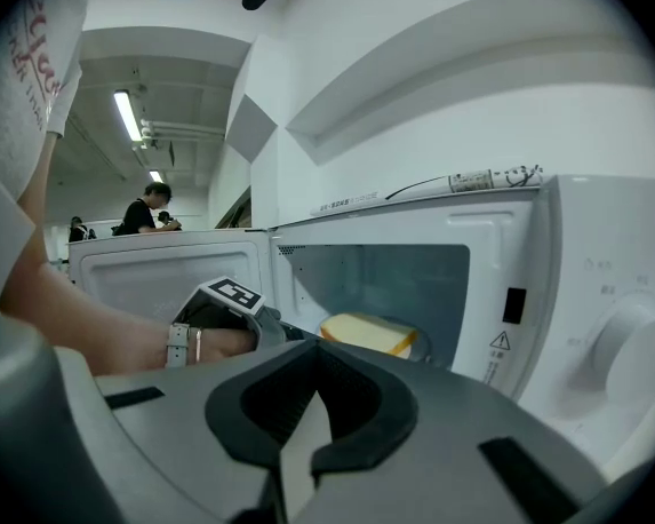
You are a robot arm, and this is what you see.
Seen from the camera, the food seen at (368, 333) lies at a depth of 250 mm.
From the viewpoint, the point at (233, 199) is farther than the point at (232, 318) by approximately 1354 mm.
Of the two, the point at (313, 113) and the point at (214, 214), the one nearest the camera is the point at (313, 113).
From the viewpoint of this photo, the point at (364, 200) is 164 mm away.
